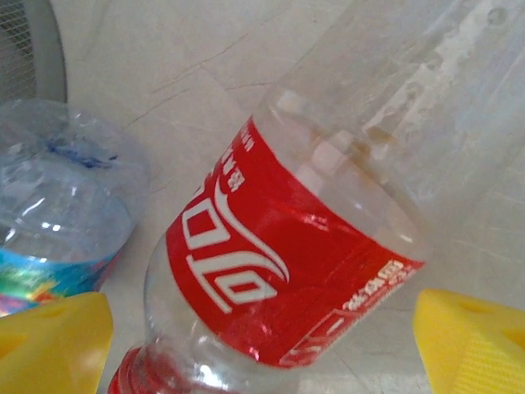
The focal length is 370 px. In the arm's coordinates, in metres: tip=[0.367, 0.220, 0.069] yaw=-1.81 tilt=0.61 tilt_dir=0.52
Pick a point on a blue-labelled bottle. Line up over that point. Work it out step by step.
Blue-labelled bottle: at (38, 228)
Spot straight below the gripper: (261, 310)
Error right in the picture: about -0.084 m
Error up in the picture: about 0.016 m
Picture right, in the arm's axes = (cos(yaw), sin(yaw)) = (cos(-1.81), sin(-1.81)) = (-0.237, -0.972)
Picture up, in the arm's axes = (-sin(yaw), cos(yaw)) = (0.972, -0.237)
Move = error right * picture right + error up * picture up = -0.084 * (-0.237, -0.972) + 0.016 * (0.972, -0.237) = (0.035, 0.078) m
New position = tip + move = (0.367, 0.220) + (0.035, 0.078) = (0.402, 0.298) m
Distance to move = sqrt(0.035^2 + 0.078^2) = 0.085 m
Lined up before moving (within 0.02 m)? 0.085 >= 0.02, so no
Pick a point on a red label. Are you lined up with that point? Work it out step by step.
Red label: at (288, 265)
Spot straight below the gripper: (261, 310)
Error right in the picture: about 0.010 m
Error up in the picture: about 0.015 m
Picture right, in the arm's axes = (cos(yaw), sin(yaw)) = (cos(-1.81), sin(-1.81)) = (-0.237, -0.972)
Picture up, in the arm's axes = (-sin(yaw), cos(yaw)) = (0.972, -0.237)
Move = error right * picture right + error up * picture up = 0.010 * (-0.237, -0.972) + 0.015 * (0.972, -0.237) = (0.012, -0.013) m
New position = tip + move = (0.367, 0.220) + (0.012, -0.013) = (0.379, 0.207) m
Distance to move = sqrt(0.012^2 + (-0.013)^2) = 0.018 m
Lined up (within 0.02 m)? 0.018 < 0.02, so yes
